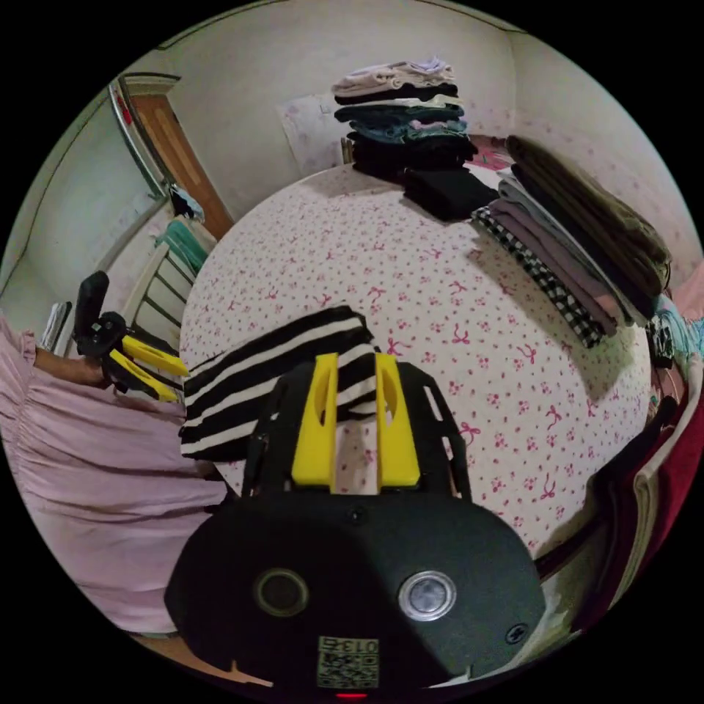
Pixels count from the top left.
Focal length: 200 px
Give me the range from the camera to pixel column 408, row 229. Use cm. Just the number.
34.1
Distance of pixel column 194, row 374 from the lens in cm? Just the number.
26.4
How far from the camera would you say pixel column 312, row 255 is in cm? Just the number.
34.7
